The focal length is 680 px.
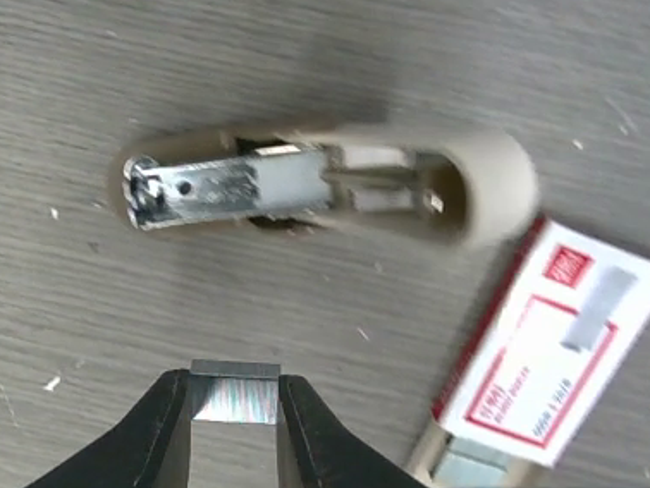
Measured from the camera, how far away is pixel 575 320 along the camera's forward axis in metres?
0.197

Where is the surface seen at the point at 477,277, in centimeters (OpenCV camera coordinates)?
(4.4, 1.0, 20.5)

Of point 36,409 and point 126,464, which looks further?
point 36,409

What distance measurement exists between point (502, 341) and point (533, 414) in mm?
26

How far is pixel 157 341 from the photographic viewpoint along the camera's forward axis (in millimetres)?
207

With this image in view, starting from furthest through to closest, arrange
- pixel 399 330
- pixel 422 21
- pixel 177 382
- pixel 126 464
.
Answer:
pixel 399 330 > pixel 422 21 > pixel 177 382 > pixel 126 464

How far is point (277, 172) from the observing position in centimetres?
17.2

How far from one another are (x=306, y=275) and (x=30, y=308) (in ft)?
0.287

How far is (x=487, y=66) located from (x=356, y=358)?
0.091 metres

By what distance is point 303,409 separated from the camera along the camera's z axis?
0.376 feet

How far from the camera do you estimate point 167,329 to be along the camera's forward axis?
0.206 metres

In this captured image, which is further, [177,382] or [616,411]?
[616,411]

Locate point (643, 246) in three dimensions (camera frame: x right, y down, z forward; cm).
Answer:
(9.0, 0.1, 20.4)

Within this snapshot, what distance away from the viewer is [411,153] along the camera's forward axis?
5.24 inches

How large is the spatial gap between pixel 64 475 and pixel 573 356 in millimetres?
156

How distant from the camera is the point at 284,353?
0.688ft

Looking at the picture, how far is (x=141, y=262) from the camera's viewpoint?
0.655 feet

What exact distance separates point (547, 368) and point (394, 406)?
0.155 feet

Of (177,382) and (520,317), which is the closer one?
(177,382)

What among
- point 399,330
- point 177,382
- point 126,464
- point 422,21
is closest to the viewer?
point 126,464

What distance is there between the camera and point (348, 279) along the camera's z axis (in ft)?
0.668

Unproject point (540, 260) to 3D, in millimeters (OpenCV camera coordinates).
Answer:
(58, 5, 192)

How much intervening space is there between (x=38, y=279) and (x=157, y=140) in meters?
0.059
